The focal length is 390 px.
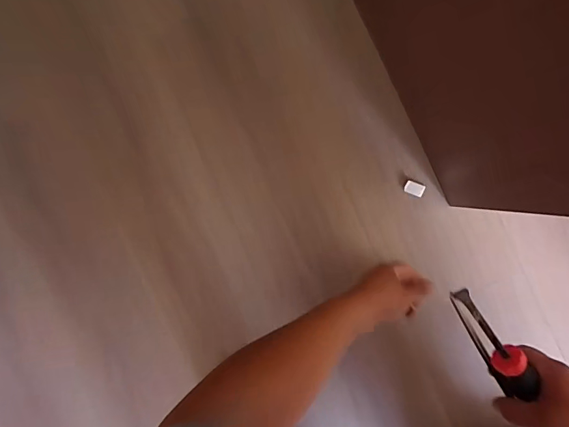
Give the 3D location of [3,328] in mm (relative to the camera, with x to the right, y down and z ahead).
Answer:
(-521, 213, 718)

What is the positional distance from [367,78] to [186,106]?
12.12 inches

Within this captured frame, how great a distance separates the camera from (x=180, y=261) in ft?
2.293

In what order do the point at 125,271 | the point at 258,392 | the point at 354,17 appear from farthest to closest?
the point at 125,271 → the point at 354,17 → the point at 258,392

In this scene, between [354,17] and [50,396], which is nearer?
[354,17]

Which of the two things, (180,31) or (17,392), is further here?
(17,392)

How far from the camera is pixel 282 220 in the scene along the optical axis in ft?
2.187

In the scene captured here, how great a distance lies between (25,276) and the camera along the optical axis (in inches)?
28.13

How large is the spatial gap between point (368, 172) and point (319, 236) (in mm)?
134

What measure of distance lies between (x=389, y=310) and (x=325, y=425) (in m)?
0.288

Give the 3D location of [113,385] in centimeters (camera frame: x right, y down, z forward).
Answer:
(-31.7, 31.9, 71.9)

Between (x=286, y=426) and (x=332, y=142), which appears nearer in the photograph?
(x=286, y=426)

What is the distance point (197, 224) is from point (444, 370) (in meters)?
0.483

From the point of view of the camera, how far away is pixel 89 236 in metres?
0.702

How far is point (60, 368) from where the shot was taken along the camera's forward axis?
0.740m

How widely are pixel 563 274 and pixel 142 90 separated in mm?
746

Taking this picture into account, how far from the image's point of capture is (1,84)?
3.076 feet

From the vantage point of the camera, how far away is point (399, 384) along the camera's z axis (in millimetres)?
651

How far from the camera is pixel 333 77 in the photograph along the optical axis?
640mm

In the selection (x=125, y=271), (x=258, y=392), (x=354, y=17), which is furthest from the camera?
(x=125, y=271)

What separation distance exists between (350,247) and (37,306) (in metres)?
0.589

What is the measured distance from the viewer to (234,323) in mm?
667

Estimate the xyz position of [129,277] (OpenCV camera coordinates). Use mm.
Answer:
(-283, 118, 709)
